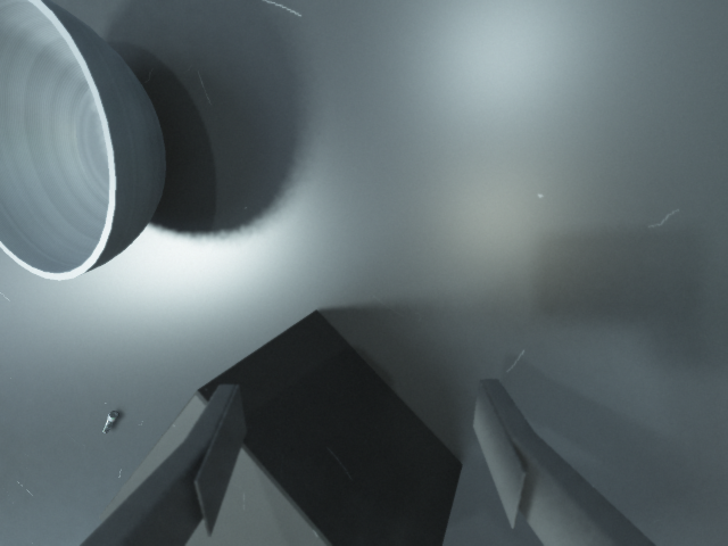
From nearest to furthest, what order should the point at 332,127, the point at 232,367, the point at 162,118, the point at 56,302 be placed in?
the point at 232,367
the point at 332,127
the point at 162,118
the point at 56,302

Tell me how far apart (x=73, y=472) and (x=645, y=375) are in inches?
16.14

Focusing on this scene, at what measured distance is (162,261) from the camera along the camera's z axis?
211 millimetres

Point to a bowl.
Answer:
(71, 143)

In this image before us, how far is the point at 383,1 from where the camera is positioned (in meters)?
0.132

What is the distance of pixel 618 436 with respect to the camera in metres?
0.139

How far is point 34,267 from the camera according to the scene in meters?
0.178

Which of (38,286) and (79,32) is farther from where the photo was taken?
(38,286)

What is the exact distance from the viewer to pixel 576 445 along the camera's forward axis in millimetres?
146

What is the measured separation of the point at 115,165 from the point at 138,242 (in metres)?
0.087

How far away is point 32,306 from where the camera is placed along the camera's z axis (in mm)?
279

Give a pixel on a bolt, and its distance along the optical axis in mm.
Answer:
(112, 419), 265 mm

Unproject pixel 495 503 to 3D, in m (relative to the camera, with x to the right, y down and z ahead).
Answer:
(0.057, 0.099, 0.167)

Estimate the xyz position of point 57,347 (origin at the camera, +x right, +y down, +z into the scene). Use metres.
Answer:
(-0.222, 0.054, 0.280)

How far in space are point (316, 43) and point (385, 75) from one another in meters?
0.030

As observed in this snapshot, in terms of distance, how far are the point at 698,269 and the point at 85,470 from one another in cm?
41.2

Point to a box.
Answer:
(319, 452)

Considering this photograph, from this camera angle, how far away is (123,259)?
0.224 meters

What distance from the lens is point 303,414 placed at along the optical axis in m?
0.133
